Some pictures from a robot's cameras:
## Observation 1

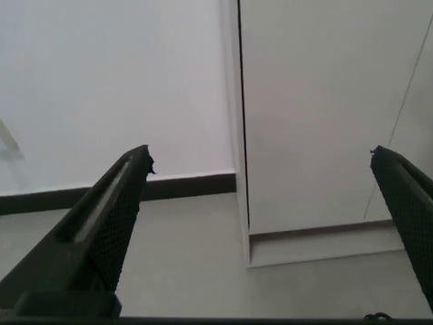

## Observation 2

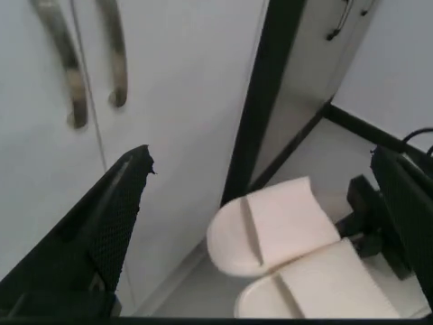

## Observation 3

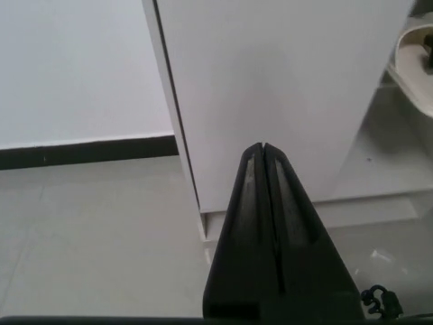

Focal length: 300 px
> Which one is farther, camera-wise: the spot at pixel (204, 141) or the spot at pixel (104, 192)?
The spot at pixel (104, 192)
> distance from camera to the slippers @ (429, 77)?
0.333 meters
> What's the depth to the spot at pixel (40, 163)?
0.681 meters
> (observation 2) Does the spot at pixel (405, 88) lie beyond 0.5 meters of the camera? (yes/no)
Yes
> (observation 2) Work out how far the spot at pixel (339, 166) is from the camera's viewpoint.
1.181 meters
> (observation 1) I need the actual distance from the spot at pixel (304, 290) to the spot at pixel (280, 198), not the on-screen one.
0.235 meters
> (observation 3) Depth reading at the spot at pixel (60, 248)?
0.600 meters
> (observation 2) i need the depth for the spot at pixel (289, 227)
0.319 meters
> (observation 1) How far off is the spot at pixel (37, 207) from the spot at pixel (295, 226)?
0.641 meters
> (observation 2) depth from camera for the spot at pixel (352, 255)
0.297 meters
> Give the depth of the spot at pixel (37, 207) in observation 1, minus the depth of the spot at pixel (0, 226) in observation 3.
0.140 meters
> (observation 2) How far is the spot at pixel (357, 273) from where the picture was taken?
0.286 meters
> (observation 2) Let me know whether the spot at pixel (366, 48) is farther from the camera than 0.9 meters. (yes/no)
Yes
